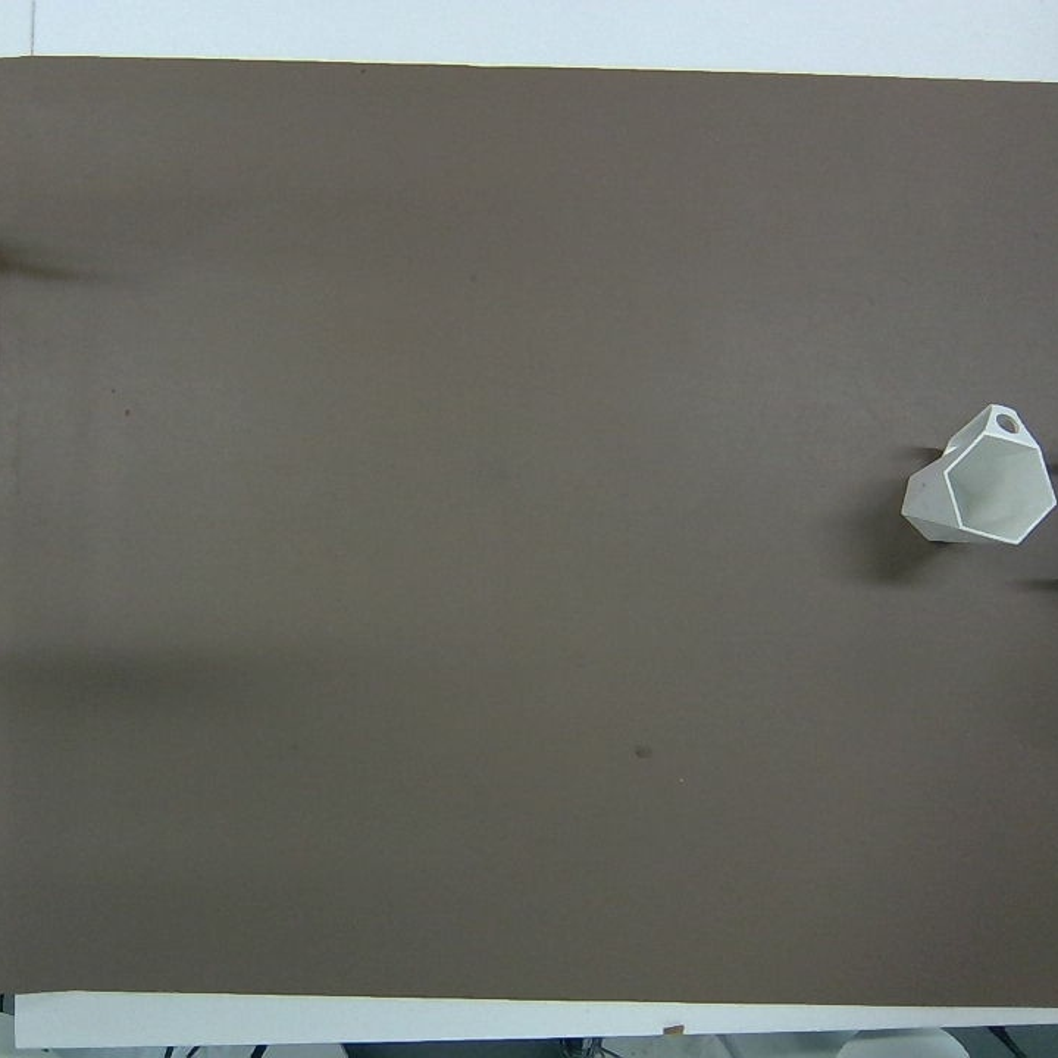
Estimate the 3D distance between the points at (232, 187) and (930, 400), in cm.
63.5
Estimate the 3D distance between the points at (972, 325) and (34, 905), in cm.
93.1
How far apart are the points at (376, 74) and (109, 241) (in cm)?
27.8
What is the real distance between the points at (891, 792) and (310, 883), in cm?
49.0
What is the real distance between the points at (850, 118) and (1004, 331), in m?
0.231
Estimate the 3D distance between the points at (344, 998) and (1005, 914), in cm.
54.9
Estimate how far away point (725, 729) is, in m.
0.841
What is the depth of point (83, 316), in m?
0.872
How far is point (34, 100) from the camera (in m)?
0.881
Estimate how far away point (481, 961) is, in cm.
82.1
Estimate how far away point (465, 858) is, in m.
0.830
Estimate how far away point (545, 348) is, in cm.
87.0
